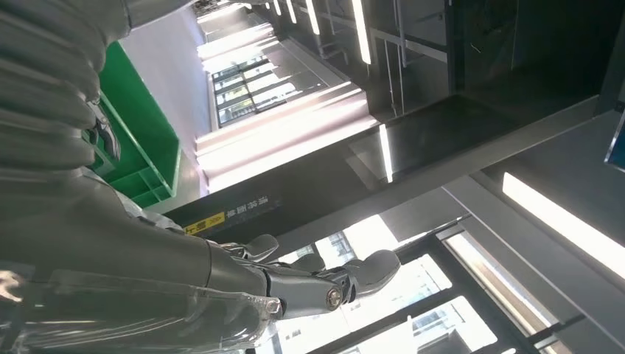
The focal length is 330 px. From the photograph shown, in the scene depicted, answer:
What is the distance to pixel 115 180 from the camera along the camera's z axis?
0.552m
